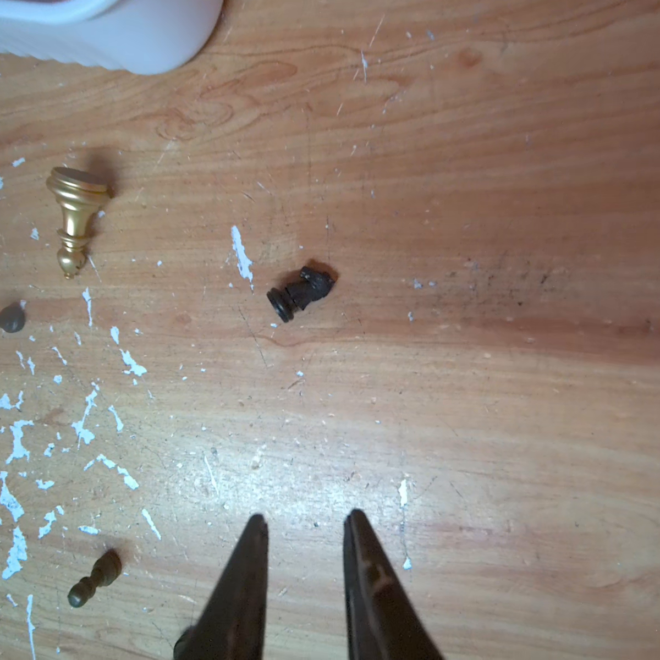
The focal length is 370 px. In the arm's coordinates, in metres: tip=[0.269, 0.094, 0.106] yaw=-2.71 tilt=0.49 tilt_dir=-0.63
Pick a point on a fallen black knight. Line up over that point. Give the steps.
Fallen black knight: pixel (299, 292)
Where the gripper would land: (358, 422)
Error right in the picture ≈ -0.028 m
Error up in the picture ≈ 0.060 m
Picture right, in the arm's axes = (cos(yaw), sin(yaw)) = (cos(-2.71), sin(-2.71)) = (-0.908, -0.418)
Picture up, in the arm's axes = (-sin(yaw), cos(yaw)) = (0.418, -0.908)
Move = error right × picture right + error up × picture up = -0.028 × (-0.908, -0.418) + 0.060 × (0.418, -0.908) = (0.051, -0.043) m
Target = tip + move = (0.269, 0.094) + (0.051, -0.043) = (0.320, 0.051) m
Distance to move = √(0.051² + (-0.043)²) = 0.067 m
Lined up before moving (within 0.02 m)? 0.067 ≥ 0.02, so no
